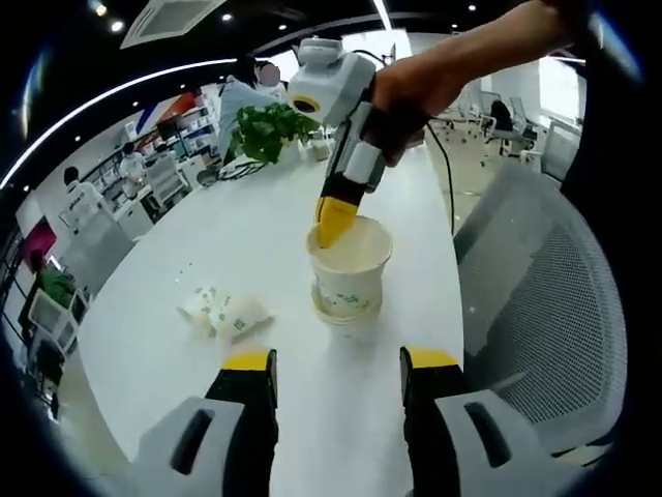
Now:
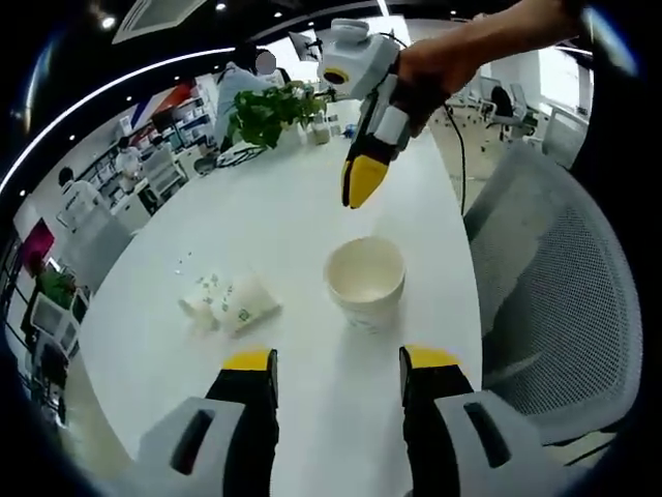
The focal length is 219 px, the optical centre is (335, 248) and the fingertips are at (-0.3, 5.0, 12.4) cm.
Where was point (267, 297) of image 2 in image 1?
[261, 309]
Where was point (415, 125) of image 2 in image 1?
[390, 156]
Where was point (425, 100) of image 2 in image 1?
[403, 127]
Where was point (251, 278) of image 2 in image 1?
[246, 291]
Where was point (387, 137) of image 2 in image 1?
[357, 175]
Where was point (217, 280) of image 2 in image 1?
[215, 291]
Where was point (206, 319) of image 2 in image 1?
[204, 327]
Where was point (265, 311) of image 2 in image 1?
[259, 321]
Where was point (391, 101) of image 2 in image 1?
[362, 135]
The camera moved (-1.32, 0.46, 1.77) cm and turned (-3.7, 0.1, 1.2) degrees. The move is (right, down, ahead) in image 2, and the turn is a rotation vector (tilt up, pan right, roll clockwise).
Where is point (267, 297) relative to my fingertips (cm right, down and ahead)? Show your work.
Match in image 1: (261, 309)
Lens distortion: small
Without the rotation = (261, 309) rotated by (3.7, -0.1, -1.2) degrees = (263, 296)
Disparity in x = 263 - 267 = -4 px, too small to triangulate
Depth ≈ 28.0 cm
Right of the camera ≈ -9.2 cm
Down from the camera ≈ 6.7 cm
Offset = (right, down, depth) - fingertips = (-9.2, 6.7, 28.0) - (-0.3, 5.0, 12.4) = (-8.9, 1.7, 15.6) cm
Would closing now pinch that exact spot? no
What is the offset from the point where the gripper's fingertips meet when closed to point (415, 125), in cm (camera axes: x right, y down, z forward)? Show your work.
Match in image 1: (390, 156)
Lens distortion: too large to triangulate
Depth ≈ 19.3 cm
Right of the camera ≈ 8.3 cm
Down from the camera ≈ -12.9 cm
Offset = (right, down, depth) - fingertips = (8.3, -12.9, 19.3) - (-0.3, 5.0, 12.4) = (8.6, -17.9, 6.9) cm
Would closing now pinch that exact spot? no
